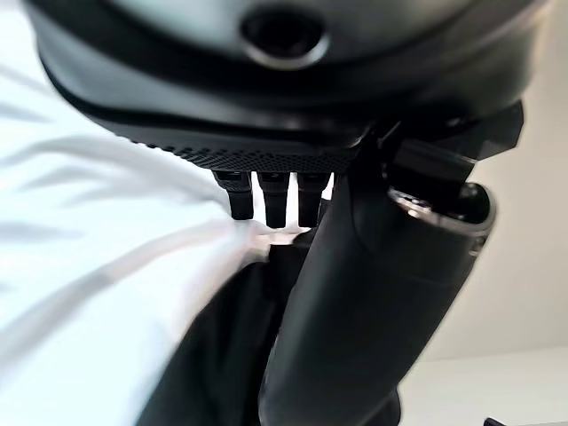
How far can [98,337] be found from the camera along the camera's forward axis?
0.369 feet

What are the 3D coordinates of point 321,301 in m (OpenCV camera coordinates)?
(0.006, 0.019, 0.067)

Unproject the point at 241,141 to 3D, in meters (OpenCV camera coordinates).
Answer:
(-0.013, -0.019, 0.062)

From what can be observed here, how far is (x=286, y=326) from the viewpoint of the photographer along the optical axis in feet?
0.268

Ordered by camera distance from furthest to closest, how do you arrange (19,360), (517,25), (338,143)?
1. (19,360)
2. (338,143)
3. (517,25)

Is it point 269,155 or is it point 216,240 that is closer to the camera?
point 269,155

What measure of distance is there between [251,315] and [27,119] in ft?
0.413

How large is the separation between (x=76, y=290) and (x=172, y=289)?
0.037 m

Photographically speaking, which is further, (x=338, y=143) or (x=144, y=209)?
(x=144, y=209)

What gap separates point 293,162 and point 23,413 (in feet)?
0.473

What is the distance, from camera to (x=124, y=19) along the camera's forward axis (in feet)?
0.128

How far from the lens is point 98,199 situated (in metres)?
0.120

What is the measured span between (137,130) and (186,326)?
9.9 cm

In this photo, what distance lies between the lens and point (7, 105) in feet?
0.346

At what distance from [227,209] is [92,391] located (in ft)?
0.339

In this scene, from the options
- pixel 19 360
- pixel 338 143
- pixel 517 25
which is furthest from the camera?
pixel 19 360

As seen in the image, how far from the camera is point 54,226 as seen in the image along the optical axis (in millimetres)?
109

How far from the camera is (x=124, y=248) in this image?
12.2cm

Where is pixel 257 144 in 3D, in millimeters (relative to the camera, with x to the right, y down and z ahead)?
(-9, -18, 63)

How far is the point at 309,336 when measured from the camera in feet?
0.235

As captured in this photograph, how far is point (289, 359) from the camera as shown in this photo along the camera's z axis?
7.9 cm

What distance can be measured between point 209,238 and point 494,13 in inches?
5.57

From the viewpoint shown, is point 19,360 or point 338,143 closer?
point 338,143
